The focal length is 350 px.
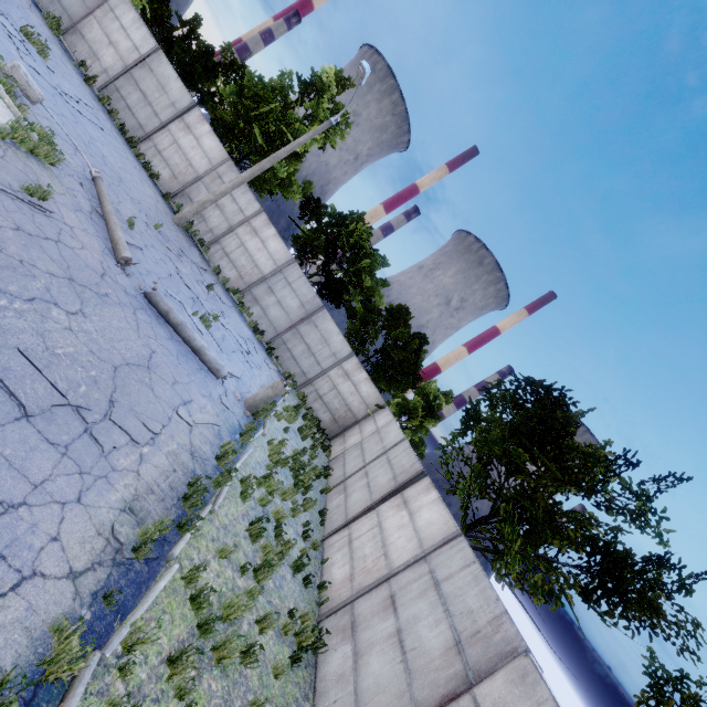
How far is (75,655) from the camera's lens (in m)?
3.19

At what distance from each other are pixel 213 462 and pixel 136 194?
37.8 feet

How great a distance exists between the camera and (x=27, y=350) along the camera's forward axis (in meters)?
4.95

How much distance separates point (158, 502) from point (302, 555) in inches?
162

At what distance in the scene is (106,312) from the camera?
730 cm

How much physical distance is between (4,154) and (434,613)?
12.3m

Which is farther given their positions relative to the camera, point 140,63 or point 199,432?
point 140,63

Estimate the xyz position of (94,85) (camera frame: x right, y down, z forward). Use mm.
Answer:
(-11954, -12362, 16312)

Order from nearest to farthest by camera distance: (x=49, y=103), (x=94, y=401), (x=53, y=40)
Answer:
1. (x=94, y=401)
2. (x=49, y=103)
3. (x=53, y=40)

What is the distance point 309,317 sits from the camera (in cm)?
1878

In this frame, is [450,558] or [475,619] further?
[450,558]

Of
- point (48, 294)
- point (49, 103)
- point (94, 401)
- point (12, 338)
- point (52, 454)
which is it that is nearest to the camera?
point (52, 454)

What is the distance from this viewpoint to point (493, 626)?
18.3 ft

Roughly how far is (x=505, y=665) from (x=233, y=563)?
4.54 meters

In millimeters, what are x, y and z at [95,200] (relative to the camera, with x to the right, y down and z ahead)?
(-7240, -4294, 9922)

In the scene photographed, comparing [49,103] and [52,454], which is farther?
[49,103]

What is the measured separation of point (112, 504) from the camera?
15.8 ft

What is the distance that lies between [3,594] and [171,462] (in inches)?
126

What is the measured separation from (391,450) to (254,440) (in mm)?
5732

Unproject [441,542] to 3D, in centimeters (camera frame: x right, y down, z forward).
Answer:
(193, 415, 775)

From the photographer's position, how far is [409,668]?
5.75 m

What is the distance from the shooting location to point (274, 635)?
6.28 m

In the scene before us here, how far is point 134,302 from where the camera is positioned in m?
8.59
